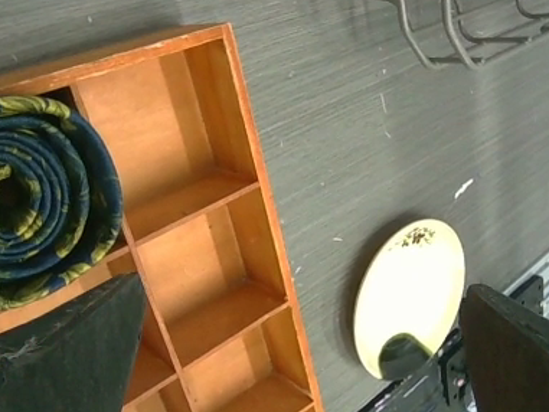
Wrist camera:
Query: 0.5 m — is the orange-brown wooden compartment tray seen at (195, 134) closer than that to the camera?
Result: Yes.
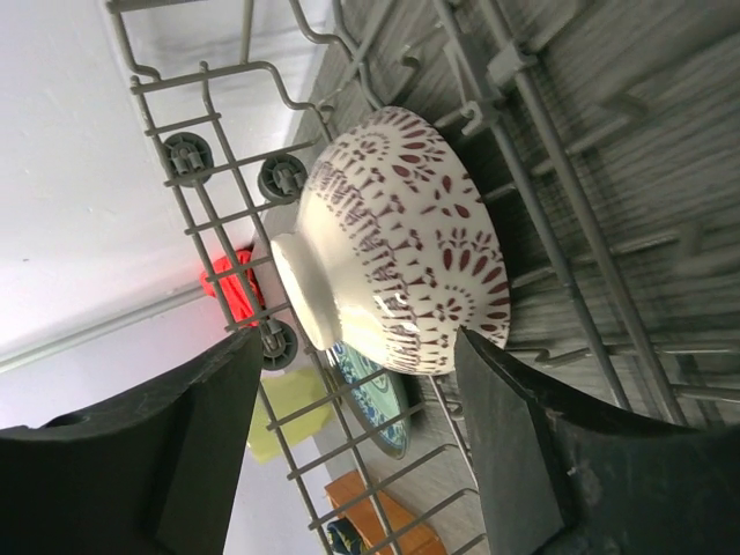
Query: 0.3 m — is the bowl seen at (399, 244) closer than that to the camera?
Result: Yes.
